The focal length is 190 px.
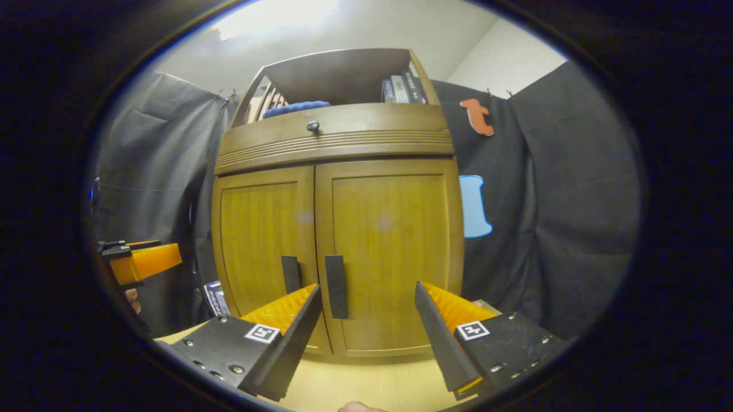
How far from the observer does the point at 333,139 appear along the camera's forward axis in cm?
32.5

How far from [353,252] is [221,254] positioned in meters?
0.32

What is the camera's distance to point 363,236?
1.024ft

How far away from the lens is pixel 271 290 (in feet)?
1.00

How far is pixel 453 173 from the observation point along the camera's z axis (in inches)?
12.30

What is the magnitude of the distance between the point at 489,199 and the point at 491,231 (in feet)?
0.53

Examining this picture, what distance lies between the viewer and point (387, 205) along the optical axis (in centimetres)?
31.6

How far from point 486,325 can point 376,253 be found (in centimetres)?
25.0

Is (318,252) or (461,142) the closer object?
(318,252)

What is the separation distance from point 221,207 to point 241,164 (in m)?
0.12

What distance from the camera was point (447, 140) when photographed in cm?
31.6

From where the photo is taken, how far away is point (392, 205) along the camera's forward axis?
0.32 metres

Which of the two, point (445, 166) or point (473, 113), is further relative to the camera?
point (473, 113)

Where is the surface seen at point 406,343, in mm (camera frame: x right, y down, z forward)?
(84, 327, 291)

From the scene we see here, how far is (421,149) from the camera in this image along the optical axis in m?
0.32

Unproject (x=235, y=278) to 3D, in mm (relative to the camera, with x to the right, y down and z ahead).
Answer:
(-303, 176, 309)
